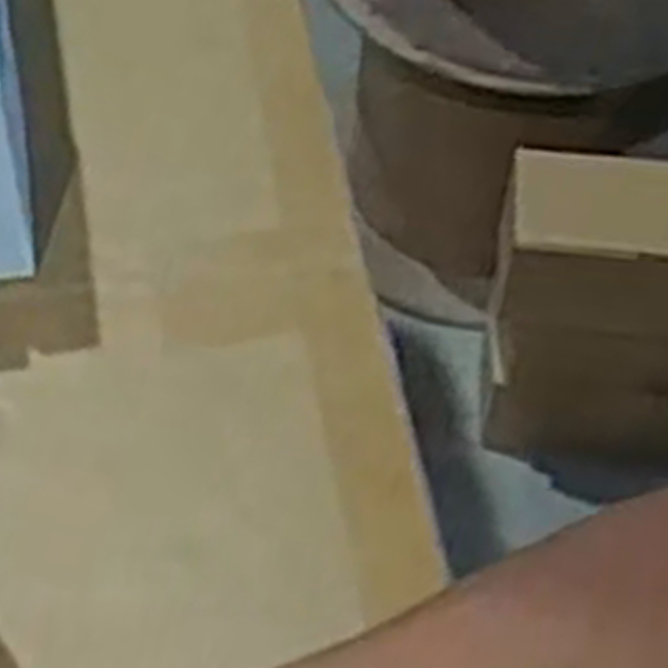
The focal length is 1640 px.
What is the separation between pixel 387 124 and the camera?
1.46 m

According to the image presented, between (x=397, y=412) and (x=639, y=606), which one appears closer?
(x=639, y=606)

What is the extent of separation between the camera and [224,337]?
51.7 centimetres

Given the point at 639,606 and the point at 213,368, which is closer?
the point at 639,606

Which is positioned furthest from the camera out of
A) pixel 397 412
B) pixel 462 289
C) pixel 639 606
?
pixel 462 289

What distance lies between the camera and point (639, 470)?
1.37m

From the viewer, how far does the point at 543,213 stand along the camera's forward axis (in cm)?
115.3

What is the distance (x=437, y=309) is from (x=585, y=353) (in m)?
0.22

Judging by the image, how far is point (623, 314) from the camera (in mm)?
1198

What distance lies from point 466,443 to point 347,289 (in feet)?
2.81

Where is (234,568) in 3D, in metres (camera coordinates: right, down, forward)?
(-0.029, 0.068, 0.481)

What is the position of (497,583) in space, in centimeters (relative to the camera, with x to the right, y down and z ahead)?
(3.9, 6.0, 40.6)

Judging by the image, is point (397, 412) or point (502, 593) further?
point (397, 412)

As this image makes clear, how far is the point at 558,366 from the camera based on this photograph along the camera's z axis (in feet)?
4.08

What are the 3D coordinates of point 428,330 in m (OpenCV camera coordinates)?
(0.081, -0.003, 1.419)

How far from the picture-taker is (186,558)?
0.48 metres

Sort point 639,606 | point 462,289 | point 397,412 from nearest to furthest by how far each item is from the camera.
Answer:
point 639,606 < point 397,412 < point 462,289

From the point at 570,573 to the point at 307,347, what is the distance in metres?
0.14

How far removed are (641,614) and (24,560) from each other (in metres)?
0.18

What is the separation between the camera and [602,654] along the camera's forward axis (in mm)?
394

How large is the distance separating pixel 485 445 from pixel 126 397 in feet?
2.89

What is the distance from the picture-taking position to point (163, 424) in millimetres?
502

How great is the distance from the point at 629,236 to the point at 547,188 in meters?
0.07
